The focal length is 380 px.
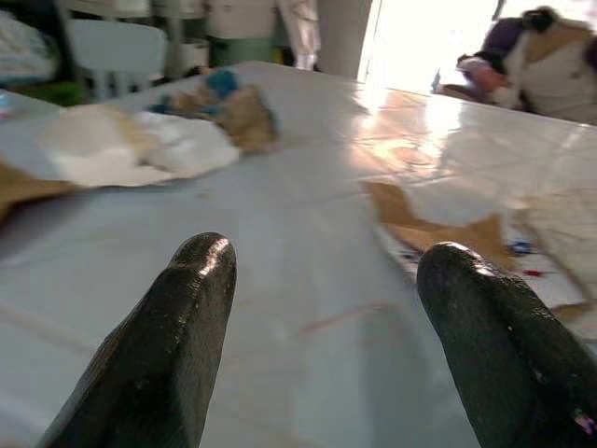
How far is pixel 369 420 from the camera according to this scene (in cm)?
18.2

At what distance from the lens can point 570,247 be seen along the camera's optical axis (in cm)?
32.1

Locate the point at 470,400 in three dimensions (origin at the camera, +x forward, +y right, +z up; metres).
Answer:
(0.077, 0.035, -0.037)

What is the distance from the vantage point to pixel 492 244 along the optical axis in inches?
12.45

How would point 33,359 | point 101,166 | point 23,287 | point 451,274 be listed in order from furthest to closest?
point 101,166 → point 23,287 → point 33,359 → point 451,274

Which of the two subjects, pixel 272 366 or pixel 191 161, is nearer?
pixel 272 366

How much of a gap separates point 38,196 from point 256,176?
0.596ft

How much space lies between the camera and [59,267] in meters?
0.235

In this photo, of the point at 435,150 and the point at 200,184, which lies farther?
the point at 435,150

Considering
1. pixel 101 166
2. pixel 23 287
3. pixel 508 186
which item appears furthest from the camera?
pixel 508 186

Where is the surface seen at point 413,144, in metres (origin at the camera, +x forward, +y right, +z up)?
(0.537, 0.160, 0.106)

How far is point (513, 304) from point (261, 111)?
0.348 meters

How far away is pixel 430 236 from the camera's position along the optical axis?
0.985ft

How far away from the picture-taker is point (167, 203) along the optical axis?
31.1 centimetres

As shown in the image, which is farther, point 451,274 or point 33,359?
point 33,359

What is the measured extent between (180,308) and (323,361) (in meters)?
0.156

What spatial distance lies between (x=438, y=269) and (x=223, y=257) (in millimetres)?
53

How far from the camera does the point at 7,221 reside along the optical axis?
25.8cm

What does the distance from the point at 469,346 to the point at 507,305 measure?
0.043 ft

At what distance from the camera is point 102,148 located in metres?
0.326

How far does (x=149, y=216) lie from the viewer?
0.293 metres

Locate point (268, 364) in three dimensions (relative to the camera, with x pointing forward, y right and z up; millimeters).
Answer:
(199, -17, -77)

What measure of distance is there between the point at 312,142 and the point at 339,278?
0.259 meters
